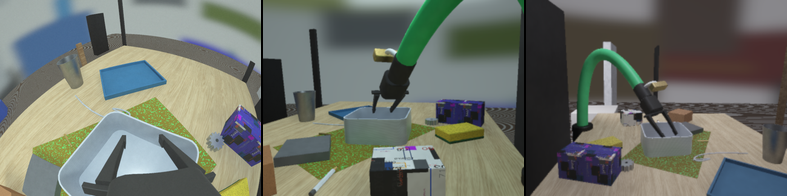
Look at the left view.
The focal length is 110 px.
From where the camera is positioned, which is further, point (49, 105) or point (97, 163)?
point (49, 105)

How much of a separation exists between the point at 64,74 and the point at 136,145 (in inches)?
12.35

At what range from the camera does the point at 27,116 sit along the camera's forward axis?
0.275 m

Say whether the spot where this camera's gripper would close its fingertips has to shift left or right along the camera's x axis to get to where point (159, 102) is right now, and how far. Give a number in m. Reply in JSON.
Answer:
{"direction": "right", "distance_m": 0.062}

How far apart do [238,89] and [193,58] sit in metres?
2.472

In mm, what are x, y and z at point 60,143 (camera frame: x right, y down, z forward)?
(-173, 112, 210)

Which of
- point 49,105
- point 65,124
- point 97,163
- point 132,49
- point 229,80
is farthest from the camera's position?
point 132,49

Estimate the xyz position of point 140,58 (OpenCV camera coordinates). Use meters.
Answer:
(0.051, -0.195, 0.505)

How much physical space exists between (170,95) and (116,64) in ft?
0.964

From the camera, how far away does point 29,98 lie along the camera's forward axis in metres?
1.632

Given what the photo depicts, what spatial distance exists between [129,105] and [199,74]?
0.334 metres

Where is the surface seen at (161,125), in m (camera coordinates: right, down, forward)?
(0.071, 0.063, 0.236)

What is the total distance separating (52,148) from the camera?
0.198 meters

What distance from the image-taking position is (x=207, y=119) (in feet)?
0.751

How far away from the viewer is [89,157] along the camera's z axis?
17.0 centimetres

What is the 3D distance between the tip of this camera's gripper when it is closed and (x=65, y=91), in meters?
0.349

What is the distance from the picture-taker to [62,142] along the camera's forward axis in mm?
212

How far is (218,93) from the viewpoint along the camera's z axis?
0.291 meters

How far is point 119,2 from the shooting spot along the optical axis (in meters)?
1.707

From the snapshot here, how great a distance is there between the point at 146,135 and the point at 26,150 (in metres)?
0.350

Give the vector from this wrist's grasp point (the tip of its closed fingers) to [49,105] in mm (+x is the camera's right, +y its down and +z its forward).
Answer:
(-313, -37, 156)

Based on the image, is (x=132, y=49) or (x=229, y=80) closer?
(x=229, y=80)

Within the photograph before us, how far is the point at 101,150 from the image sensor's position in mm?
199

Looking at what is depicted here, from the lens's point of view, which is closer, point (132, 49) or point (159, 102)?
point (159, 102)

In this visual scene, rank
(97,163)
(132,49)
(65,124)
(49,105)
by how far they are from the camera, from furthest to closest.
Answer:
(132,49) → (49,105) → (65,124) → (97,163)

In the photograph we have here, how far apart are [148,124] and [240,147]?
0.768 ft

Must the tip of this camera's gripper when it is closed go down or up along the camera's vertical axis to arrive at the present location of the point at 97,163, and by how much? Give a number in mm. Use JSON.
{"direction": "down", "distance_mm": 66}
